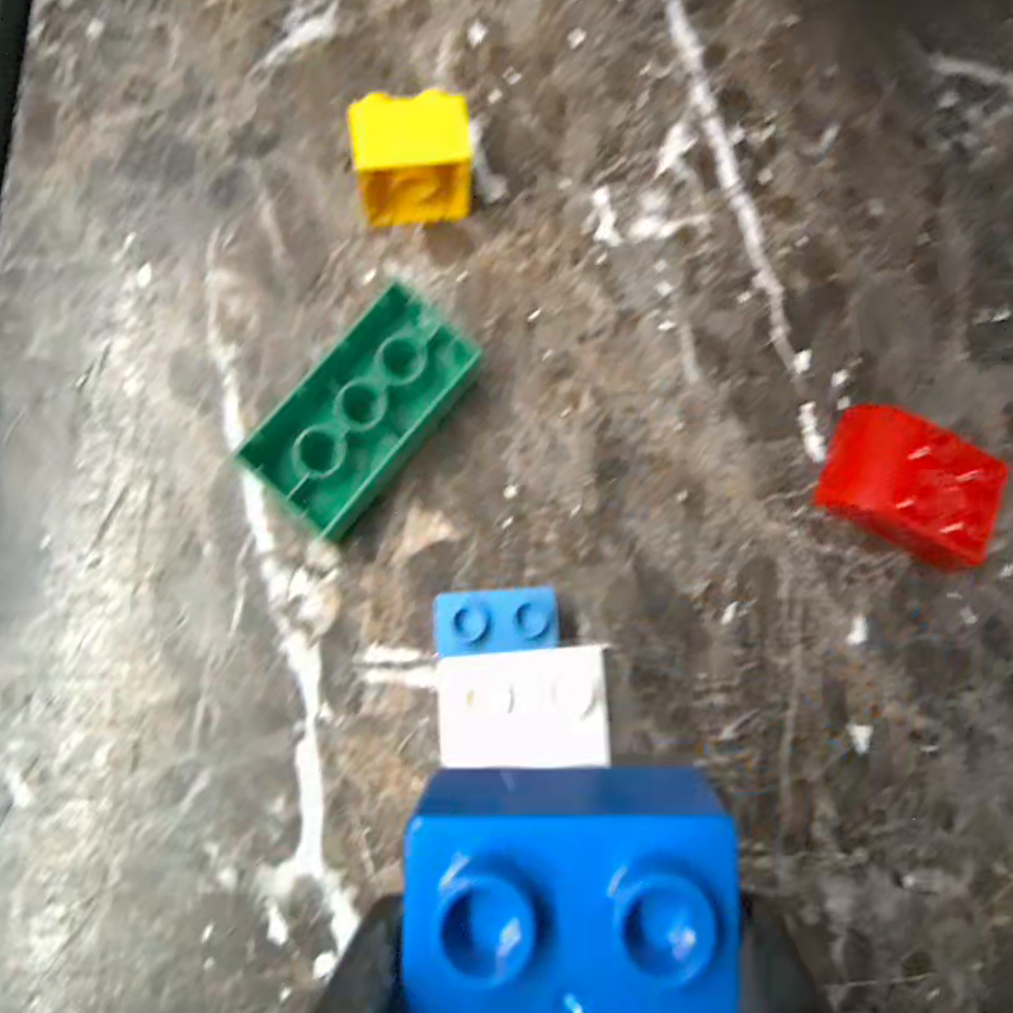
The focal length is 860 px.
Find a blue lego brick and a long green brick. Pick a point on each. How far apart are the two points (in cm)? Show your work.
Blue lego brick: at (566, 871), depth ~ 7.9 cm
Long green brick: at (338, 437), depth ~ 22.8 cm
Gap across the image ~ 7.1 cm
Depth gap = 22.8 - 7.9 = 14.9 cm
Straight-line distance = sqrt(gap across the image**2 + depth gap**2) = sqrt(7.1**2 + 14.9**2) = 16.5 cm
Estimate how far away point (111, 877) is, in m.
0.22
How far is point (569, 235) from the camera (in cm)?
27.3
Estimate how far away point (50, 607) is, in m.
0.23
